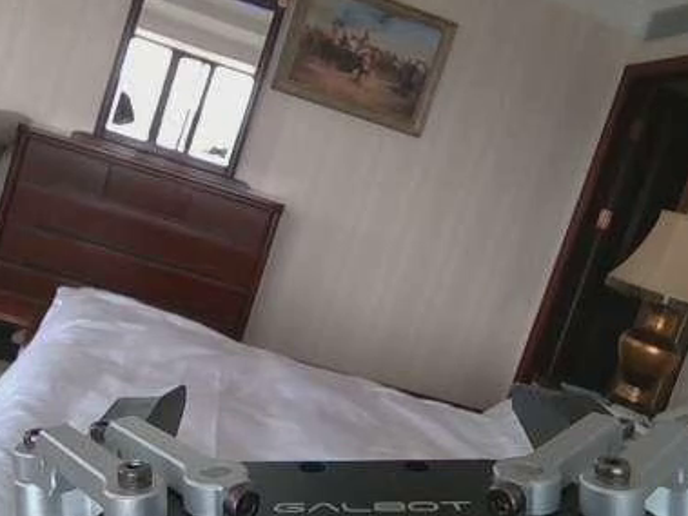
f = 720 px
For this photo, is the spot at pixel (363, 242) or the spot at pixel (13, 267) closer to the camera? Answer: the spot at pixel (13, 267)
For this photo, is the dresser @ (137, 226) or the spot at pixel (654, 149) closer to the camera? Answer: the dresser @ (137, 226)
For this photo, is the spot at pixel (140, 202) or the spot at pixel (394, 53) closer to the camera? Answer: the spot at pixel (140, 202)
